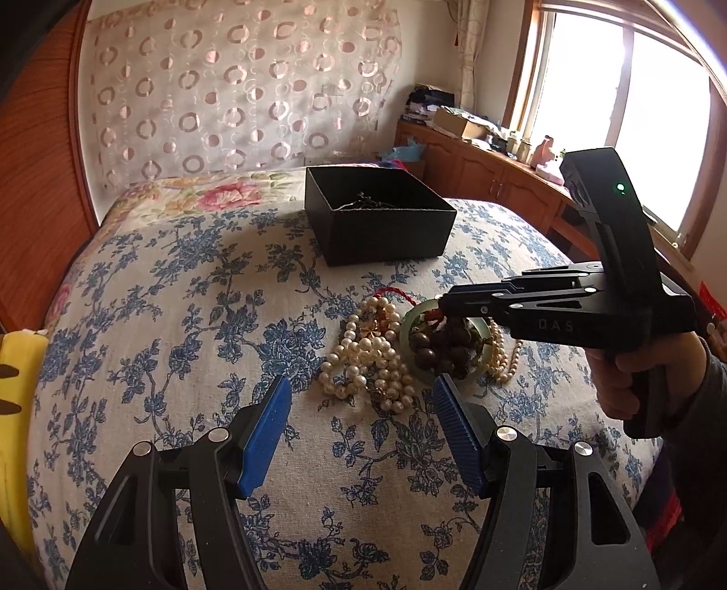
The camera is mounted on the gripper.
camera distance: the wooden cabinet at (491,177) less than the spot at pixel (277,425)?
No.
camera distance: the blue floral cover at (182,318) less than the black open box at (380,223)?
Yes.
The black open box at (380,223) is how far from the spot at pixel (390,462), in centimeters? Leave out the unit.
18.7
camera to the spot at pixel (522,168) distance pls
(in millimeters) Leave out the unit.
1169
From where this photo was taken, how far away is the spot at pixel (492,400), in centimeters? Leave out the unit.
17.5
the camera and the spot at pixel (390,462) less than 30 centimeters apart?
Yes.
